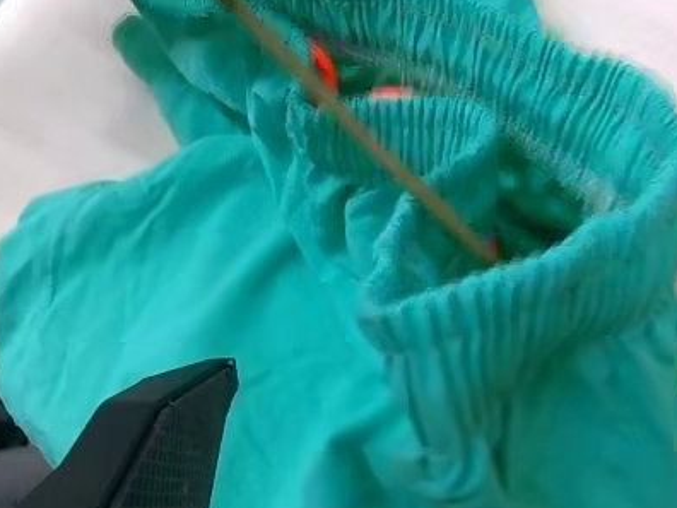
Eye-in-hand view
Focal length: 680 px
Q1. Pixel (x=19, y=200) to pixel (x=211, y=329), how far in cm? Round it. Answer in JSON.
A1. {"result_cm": 14}

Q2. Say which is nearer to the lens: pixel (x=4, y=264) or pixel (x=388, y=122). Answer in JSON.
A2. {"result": "pixel (x=388, y=122)"}

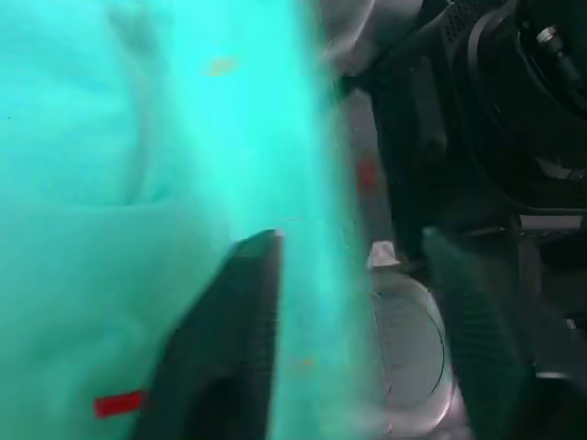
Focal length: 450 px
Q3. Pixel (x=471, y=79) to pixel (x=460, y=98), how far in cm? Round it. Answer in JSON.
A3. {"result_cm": 1}

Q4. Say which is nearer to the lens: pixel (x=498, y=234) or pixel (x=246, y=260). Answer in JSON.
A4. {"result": "pixel (x=246, y=260)"}

